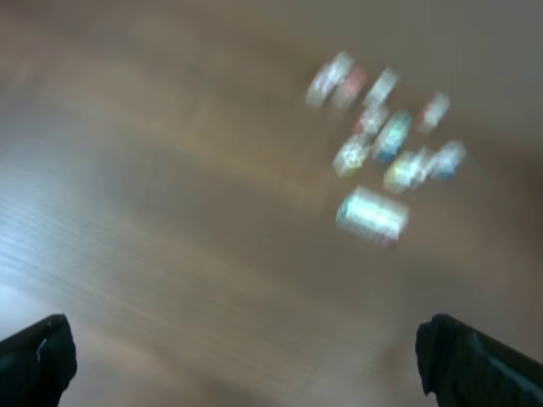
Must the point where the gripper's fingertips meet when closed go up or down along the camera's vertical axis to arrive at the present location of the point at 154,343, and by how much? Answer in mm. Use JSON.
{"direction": "down", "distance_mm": 114}

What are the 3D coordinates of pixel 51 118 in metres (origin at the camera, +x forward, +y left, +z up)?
(0.453, 0.282, 0.109)

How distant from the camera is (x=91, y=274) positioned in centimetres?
38.7

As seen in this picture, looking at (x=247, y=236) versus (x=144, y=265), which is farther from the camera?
(x=247, y=236)

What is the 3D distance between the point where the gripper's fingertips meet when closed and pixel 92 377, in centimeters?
33.2

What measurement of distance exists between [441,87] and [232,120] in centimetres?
47.3

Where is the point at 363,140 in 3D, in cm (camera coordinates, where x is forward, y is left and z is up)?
(64.6, -15.8, 10.9)

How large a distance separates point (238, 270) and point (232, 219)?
0.226 feet

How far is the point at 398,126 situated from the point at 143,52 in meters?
0.45

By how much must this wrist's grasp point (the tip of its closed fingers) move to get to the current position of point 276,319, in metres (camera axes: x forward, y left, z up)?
(0.347, -0.011, -0.105)

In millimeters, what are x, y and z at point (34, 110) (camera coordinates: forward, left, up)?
(449, 302, 119)

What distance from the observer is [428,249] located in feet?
1.92

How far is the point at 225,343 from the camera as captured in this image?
0.41 m

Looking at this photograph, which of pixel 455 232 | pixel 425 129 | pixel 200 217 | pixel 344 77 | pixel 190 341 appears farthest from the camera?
pixel 425 129

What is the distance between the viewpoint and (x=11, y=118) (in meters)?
0.43

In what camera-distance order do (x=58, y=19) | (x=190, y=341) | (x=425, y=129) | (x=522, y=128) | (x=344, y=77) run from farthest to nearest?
1. (x=522, y=128)
2. (x=425, y=129)
3. (x=344, y=77)
4. (x=58, y=19)
5. (x=190, y=341)

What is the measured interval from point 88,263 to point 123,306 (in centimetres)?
6.1

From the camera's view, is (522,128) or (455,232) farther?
(522,128)

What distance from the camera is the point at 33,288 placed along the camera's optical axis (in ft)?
1.18

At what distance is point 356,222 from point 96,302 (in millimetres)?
359

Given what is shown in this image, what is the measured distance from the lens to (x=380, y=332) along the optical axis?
48.7 cm

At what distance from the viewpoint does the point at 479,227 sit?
658 millimetres

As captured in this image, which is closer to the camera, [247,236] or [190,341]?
[190,341]

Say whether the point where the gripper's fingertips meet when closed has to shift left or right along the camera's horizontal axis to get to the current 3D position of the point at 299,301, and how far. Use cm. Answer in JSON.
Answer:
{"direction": "right", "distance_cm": 4.0}

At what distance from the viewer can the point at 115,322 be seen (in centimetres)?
37.5

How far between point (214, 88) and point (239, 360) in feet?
1.31

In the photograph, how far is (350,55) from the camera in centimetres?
75.3
